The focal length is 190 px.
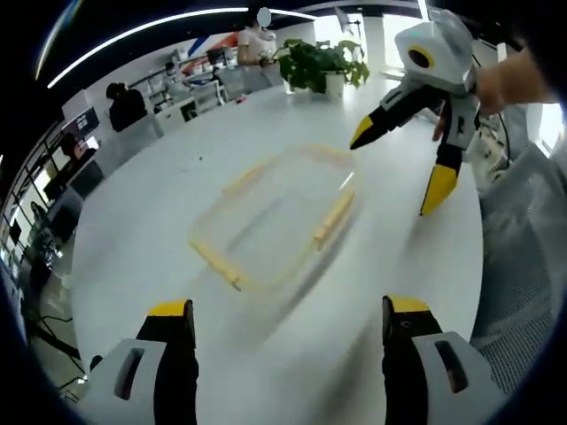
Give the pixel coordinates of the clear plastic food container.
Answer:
(279, 217)

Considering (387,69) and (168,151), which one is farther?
(387,69)

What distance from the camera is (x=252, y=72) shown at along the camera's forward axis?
1217 millimetres

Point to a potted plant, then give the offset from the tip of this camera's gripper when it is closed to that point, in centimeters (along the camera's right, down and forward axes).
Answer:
(321, 63), offset (11.9, -58.5, 38.4)

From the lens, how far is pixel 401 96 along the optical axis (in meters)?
0.158

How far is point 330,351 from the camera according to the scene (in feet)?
0.425

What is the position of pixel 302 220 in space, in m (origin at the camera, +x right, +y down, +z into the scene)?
(0.018, 0.009, 0.241)

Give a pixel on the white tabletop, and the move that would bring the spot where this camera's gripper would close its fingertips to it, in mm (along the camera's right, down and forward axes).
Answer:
[159,221], offset (-228, -35, 156)

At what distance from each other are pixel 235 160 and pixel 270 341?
1.122 feet

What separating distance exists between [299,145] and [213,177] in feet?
0.623

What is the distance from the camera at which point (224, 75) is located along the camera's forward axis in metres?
1.627

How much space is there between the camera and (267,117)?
570mm

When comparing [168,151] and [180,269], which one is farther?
[168,151]

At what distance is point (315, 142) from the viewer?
0.387 meters

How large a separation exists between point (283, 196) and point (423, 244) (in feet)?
0.678

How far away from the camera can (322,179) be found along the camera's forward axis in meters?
0.293

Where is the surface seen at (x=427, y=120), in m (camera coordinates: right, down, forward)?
(0.482, -0.319, 0.460)

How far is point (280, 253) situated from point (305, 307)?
0.227 ft

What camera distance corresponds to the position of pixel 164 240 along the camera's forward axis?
0.248 m
